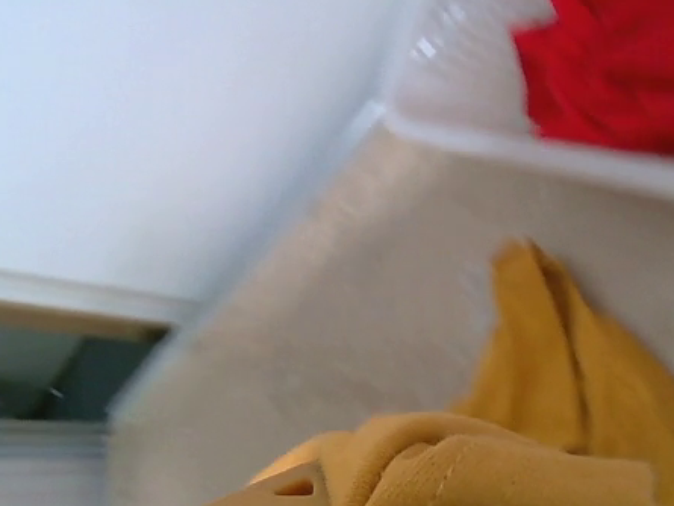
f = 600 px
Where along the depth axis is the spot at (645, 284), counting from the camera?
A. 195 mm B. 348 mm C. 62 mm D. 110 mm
B. 348 mm

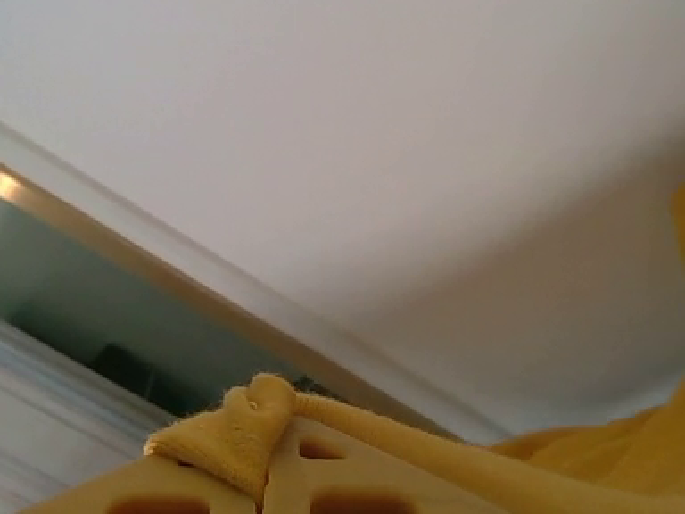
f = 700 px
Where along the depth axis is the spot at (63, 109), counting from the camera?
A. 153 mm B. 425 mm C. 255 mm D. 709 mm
D. 709 mm

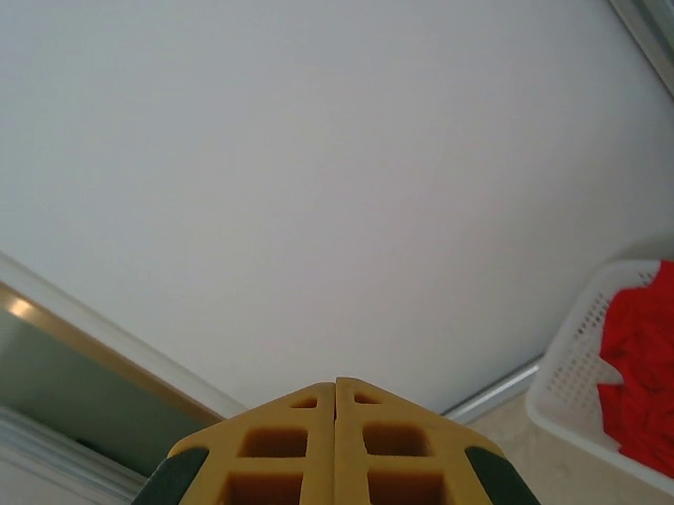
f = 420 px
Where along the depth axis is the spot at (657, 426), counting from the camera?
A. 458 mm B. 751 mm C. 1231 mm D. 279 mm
A. 458 mm

